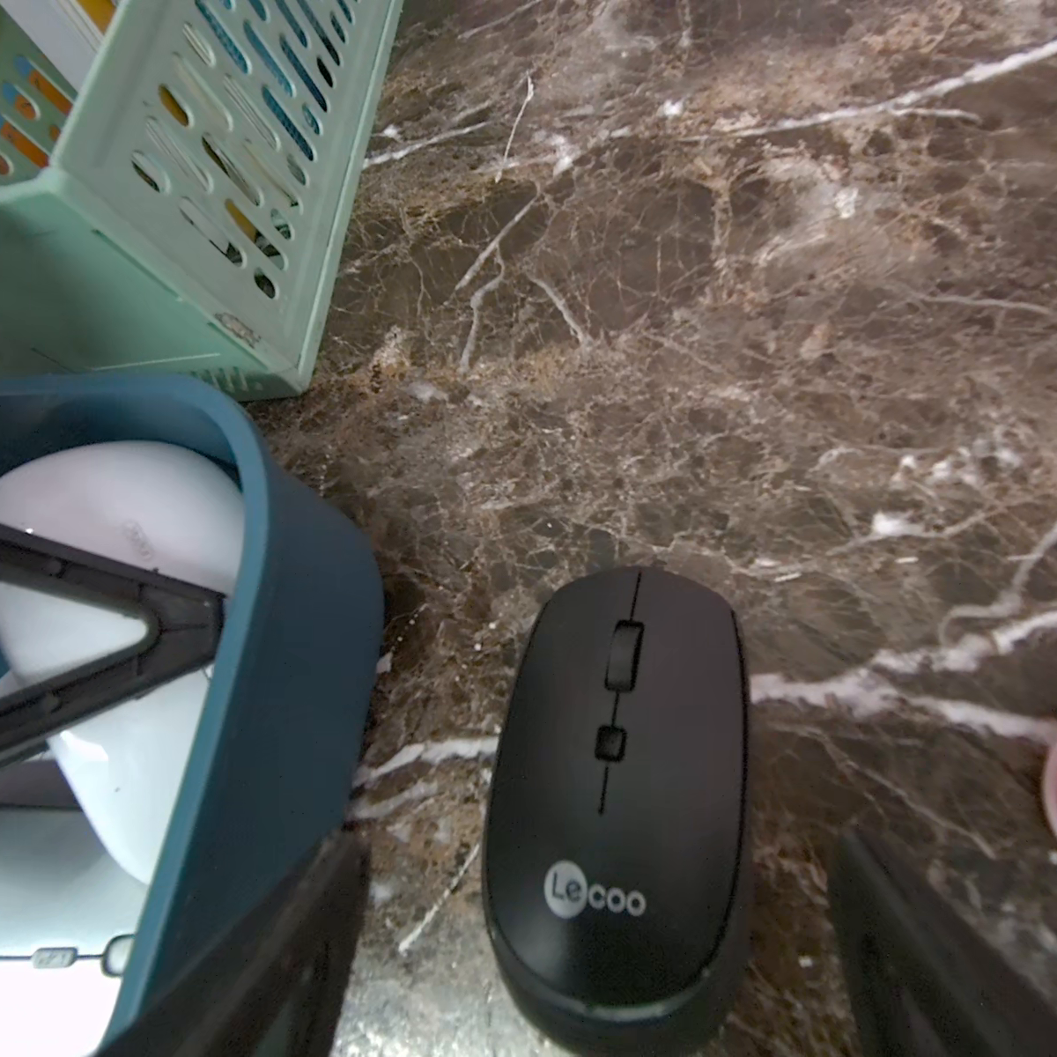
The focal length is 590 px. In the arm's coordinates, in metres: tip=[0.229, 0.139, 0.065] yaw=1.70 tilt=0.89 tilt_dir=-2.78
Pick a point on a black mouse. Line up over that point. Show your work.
Black mouse: at (615, 838)
Going straight down, the gripper lands at: (627, 855)
Offset right in the image ≈ -0.003 m
Offset up in the image ≈ 0.003 m
Image right, in the arm's axes = (cos(yaw), sin(yaw)) = (cos(1.70), sin(1.70)) = (-0.129, 0.992)
Image up, in the arm's axes = (-sin(yaw), cos(yaw)) = (-0.992, -0.129)
Move = offset right × image right + offset up × image up = -0.003 × (-0.129, 0.992) + 0.003 × (-0.992, -0.129) = (-0.003, -0.003) m
New position = tip + move = (0.229, 0.139) + (-0.003, -0.003) = (0.226, 0.136) m
Length of the move = √((-0.003)² + (-0.003)²) = 0.004 m
Already lined up (within 0.02 m)? 0.004 < 0.02, so yes
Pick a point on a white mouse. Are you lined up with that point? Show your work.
White mouse: at (133, 500)
Going straight down, the gripper lands at: (627, 855)
Offset right in the image ≈ -0.110 m
Offset up in the image ≈ 0.070 m
Image right, in the arm's axes = (cos(yaw), sin(yaw)) = (cos(1.70), sin(1.70)) = (-0.129, 0.992)
Image up, in the arm's axes = (-sin(yaw), cos(yaw)) = (-0.992, -0.129)
Move = offset right × image right + offset up × image up = -0.110 × (-0.129, 0.992) + 0.070 × (-0.992, -0.129) = (-0.055, -0.118) m
New position = tip + move = (0.229, 0.139) + (-0.055, -0.118) = (0.174, 0.021) m
Length of the move = √((-0.055)² + (-0.118)²) = 0.130 m
Lined up (within 0.02 m)? 0.130 ≥ 0.02, so no
